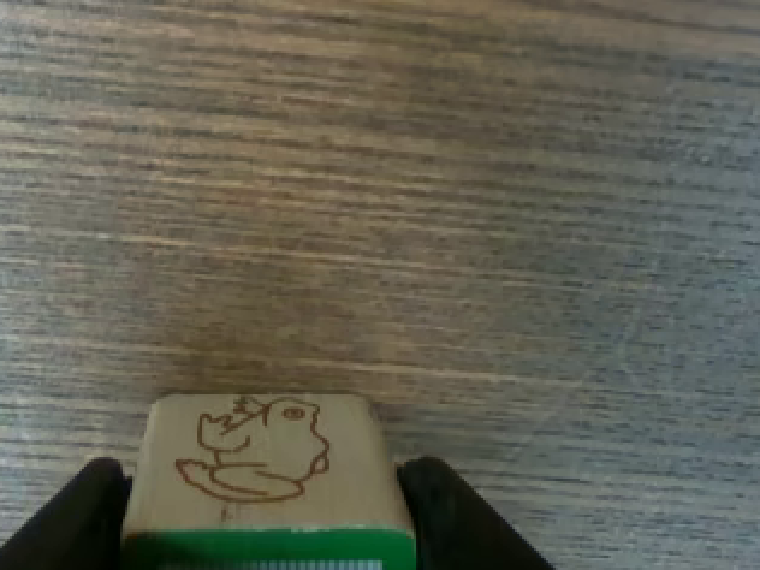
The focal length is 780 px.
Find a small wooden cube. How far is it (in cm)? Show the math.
Location: (268, 535)
Edges: (123, 523), (410, 523)
Span in pixels = 410 - 123 = 287 px
Actual span ≈ 2.8 cm
Distance from the camera = focal length * actual span / span in pixels = 780 * 2.8 / 287 = 7.6 cm
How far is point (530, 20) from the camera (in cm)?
9.6
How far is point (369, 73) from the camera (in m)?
0.096
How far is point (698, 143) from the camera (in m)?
0.100
